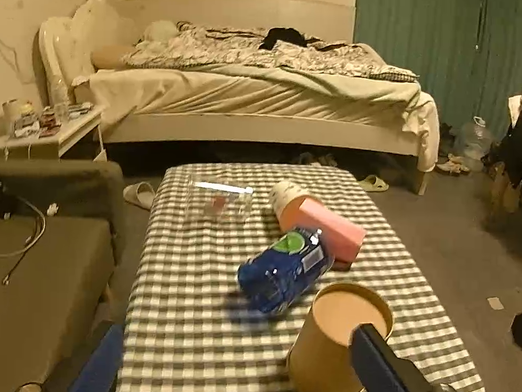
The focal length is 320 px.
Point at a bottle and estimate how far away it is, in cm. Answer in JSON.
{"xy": [272, 278], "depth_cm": 31.7}
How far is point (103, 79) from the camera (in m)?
1.358
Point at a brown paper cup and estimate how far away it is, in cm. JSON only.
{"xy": [318, 361], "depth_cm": 24.4}
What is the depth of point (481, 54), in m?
2.301
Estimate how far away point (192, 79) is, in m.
1.374
